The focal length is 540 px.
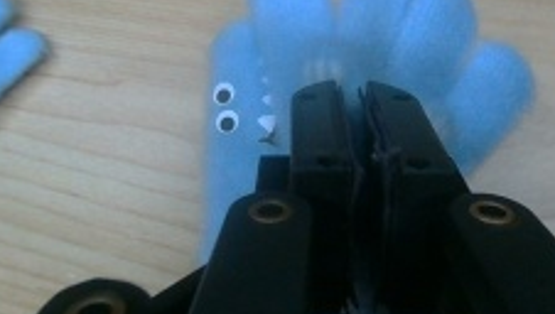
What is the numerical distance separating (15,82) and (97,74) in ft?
0.098

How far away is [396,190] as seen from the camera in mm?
79

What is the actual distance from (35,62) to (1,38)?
0.048 ft

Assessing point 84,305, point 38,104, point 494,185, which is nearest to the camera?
point 84,305

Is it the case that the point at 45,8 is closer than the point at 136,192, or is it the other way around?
the point at 136,192

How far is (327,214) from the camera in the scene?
8.2 centimetres

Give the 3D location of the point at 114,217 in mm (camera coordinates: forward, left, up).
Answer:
(175, 52, -19)

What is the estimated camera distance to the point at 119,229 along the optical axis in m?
0.174

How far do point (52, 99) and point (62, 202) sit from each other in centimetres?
4.0

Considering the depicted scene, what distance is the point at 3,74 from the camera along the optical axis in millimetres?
192

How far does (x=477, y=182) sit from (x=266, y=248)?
4.75 inches

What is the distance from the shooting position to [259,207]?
7.6cm

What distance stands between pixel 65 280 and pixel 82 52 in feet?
0.275

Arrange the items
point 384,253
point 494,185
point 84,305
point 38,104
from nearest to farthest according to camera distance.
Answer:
point 84,305 < point 384,253 < point 494,185 < point 38,104

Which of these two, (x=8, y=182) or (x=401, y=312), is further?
(x=8, y=182)

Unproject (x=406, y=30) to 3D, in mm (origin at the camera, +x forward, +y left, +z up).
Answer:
(126, -31, 31)

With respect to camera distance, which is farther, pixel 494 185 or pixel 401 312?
pixel 494 185

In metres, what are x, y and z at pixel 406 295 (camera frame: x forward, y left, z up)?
(0.083, -0.020, -0.021)

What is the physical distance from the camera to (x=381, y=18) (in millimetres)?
124

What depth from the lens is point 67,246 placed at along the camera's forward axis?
0.173 meters

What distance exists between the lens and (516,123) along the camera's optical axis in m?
0.176

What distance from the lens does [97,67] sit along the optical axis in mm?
198

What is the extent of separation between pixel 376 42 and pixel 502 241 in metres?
0.069
